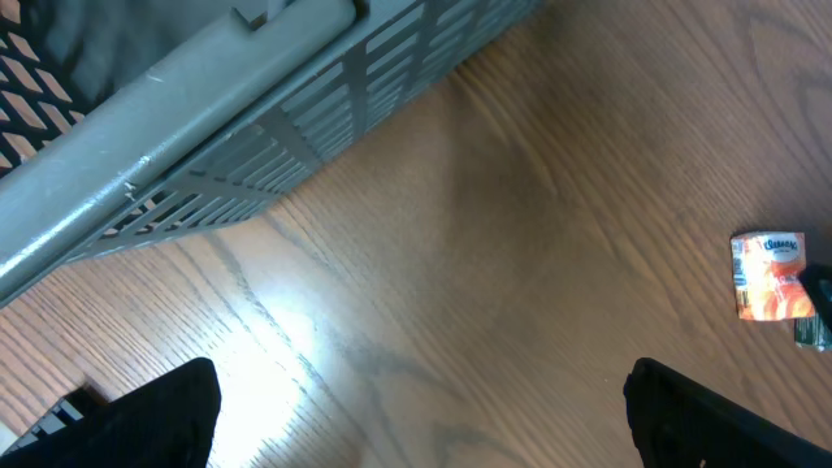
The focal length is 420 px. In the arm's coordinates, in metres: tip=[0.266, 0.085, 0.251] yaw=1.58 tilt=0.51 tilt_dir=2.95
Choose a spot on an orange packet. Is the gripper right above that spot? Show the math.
Orange packet: at (770, 252)
Going straight down, the gripper lands at: (383, 288)
Gap right in the picture ≈ 0.326 m
Gap up in the picture ≈ 0.033 m
Picture right, in the arm's axes = (cos(yaw), sin(yaw)) = (cos(1.58), sin(1.58)) = (-0.009, 1.000)
Picture up, in the arm's axes = (-sin(yaw), cos(yaw)) = (-1.000, -0.009)
Move = gap right · picture right + gap up · picture up = 0.326 · (-0.009, 1.000) + 0.033 · (-1.000, -0.009) = (-0.036, 0.326) m
New position = tip + move = (0.266, 0.085) + (-0.036, 0.326) = (0.230, 0.411) m
Distance to move = √((-0.036)² + 0.326²) = 0.328 m
Lined up (within 0.02 m)? 0.328 ≥ 0.02, so no
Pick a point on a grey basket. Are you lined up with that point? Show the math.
Grey basket: at (226, 122)
Going straight down, the gripper lands at: (383, 288)
Gap right in the picture ≈ -0.051 m
Gap up in the picture ≈ 0.066 m
Picture right, in the arm's axes = (cos(yaw), sin(yaw)) = (cos(1.58), sin(1.58)) = (-0.009, 1.000)
Picture up, in the arm's axes = (-sin(yaw), cos(yaw)) = (-1.000, -0.009)
Move = gap right · picture right + gap up · picture up = -0.051 · (-0.009, 1.000) + 0.066 · (-1.000, -0.009) = (-0.066, -0.052) m
New position = tip + move = (0.266, 0.085) + (-0.066, -0.052) = (0.200, 0.033) m
Distance to move = √((-0.066)² + (-0.052)²) = 0.084 m
Lined up (within 0.02 m)? 0.084 ≥ 0.02, so no
